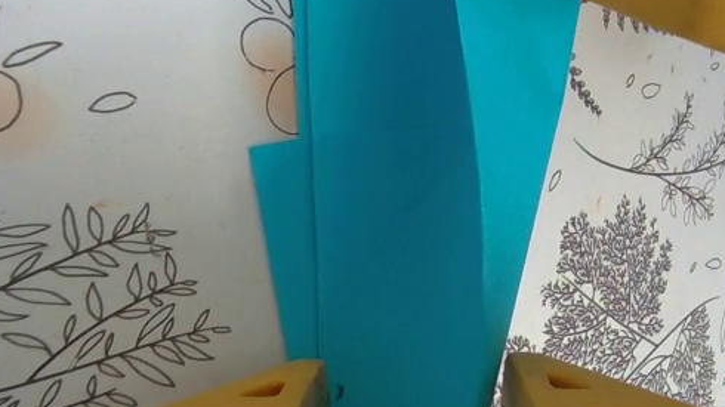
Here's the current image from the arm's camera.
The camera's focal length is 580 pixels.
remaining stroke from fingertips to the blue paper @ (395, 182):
1.6 centimetres.
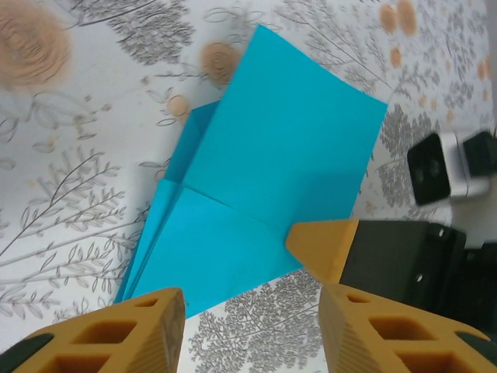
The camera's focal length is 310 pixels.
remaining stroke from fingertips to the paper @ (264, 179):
9.0 centimetres.
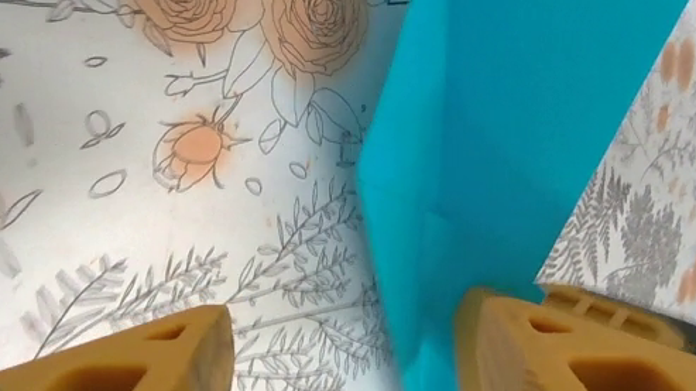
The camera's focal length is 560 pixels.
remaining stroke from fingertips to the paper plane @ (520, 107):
7.4 centimetres.
